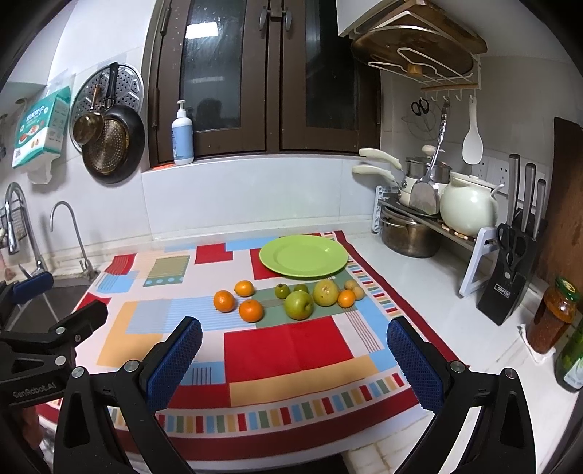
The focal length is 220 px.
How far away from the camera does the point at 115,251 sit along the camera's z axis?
0.546 meters

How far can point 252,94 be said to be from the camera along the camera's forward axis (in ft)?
1.773

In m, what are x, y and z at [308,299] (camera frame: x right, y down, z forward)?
(0.023, 0.082, 0.370)

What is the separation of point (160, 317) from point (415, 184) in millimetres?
670

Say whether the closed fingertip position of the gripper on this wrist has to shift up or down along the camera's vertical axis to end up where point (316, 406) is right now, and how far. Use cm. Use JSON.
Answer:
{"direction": "down", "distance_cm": 15.7}

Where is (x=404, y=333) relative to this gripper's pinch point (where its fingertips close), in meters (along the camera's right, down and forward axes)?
(0.048, 0.001, -0.041)

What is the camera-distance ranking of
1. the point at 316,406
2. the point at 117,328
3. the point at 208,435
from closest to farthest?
the point at 208,435, the point at 316,406, the point at 117,328

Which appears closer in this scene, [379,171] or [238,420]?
[238,420]

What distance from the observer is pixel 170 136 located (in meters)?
0.530

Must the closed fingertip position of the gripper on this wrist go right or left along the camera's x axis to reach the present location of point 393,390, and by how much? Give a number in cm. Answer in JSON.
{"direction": "right", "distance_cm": 13.3}

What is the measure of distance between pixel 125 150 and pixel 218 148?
0.278 m

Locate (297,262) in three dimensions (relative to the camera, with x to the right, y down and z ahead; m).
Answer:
(0.007, 0.030, 0.552)

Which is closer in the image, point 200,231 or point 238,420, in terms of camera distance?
point 238,420

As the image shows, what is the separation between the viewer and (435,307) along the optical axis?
39.0 centimetres

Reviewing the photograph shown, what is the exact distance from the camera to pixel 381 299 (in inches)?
16.71

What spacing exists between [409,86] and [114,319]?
1025 millimetres

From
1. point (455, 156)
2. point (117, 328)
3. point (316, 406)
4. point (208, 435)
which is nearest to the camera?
point (208, 435)

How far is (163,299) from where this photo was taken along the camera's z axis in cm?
40.8

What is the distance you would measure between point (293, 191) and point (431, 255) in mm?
457

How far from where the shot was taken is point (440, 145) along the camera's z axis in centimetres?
45.6

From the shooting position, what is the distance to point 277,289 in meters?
0.425

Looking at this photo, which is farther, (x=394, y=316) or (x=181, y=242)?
(x=181, y=242)

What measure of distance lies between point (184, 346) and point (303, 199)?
0.609 m

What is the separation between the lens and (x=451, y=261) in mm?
560

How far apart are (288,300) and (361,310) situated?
0.460ft

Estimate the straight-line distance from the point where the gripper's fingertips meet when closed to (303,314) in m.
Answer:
0.245

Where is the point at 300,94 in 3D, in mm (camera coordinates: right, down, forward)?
(19, -477, 570)
